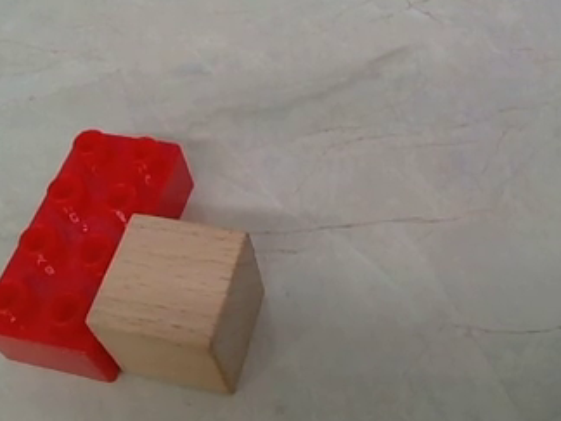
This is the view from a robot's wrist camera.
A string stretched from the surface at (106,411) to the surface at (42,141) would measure 9.7 cm.
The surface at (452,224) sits 18.9 cm from the camera.
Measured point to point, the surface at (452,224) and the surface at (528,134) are 4.1 cm apart.
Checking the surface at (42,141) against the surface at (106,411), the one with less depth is the surface at (106,411).
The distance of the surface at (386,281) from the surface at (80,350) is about 7.9 cm.
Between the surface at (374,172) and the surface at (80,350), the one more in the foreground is the surface at (80,350).
